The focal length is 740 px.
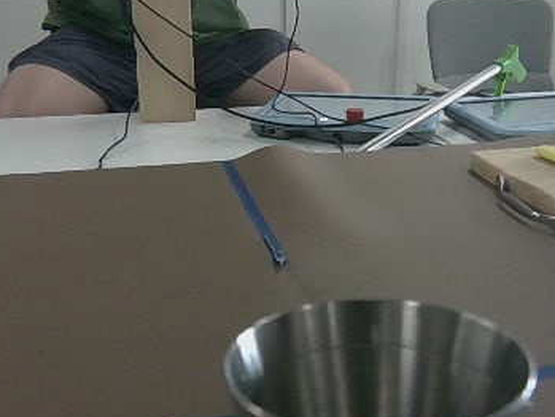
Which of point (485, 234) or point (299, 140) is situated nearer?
point (485, 234)

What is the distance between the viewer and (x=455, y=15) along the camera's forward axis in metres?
2.34

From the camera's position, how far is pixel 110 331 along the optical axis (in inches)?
15.99

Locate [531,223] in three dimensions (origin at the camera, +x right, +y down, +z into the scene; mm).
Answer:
(190, 11, 543)

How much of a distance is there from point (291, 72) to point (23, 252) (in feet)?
3.59

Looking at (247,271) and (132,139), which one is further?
(132,139)

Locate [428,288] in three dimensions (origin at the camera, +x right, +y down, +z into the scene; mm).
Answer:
(92, 49, 448)

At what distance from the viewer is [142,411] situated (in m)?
0.34

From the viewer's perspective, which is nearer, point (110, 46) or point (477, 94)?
point (477, 94)

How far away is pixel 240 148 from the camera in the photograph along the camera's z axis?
3.704 ft

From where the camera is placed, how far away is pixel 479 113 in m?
1.21

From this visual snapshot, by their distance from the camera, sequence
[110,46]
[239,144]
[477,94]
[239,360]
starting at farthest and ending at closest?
[110,46] > [477,94] > [239,144] > [239,360]

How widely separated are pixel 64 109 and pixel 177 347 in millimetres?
1103

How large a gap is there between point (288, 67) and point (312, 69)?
0.171 feet

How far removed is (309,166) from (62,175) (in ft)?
0.72

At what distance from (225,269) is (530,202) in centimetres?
25.7

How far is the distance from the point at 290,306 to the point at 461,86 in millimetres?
890

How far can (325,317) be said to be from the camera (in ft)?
0.73

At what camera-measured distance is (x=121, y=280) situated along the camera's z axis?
46.5cm

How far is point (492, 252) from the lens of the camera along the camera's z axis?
1.633ft

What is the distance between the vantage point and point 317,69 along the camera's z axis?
1553 mm

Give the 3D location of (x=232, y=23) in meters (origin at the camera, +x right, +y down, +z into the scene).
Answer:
(-0.098, -0.409, 1.644)

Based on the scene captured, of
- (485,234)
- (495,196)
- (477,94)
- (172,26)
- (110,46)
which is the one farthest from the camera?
(110,46)
